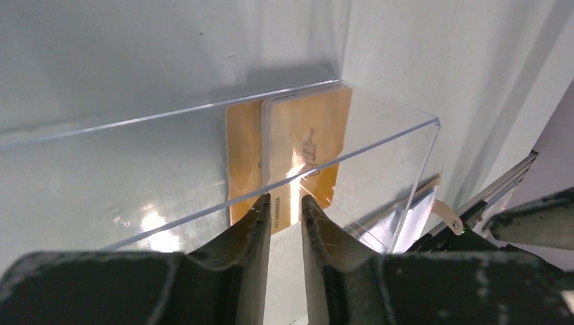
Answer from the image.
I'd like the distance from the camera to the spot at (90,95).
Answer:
About 3.9 inches
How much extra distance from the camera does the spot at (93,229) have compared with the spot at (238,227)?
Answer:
About 1.0 inches
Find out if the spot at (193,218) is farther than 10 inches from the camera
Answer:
No
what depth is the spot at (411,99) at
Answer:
About 8.8 inches
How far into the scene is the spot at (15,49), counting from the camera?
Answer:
About 3.3 inches
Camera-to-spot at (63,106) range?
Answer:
About 3.8 inches
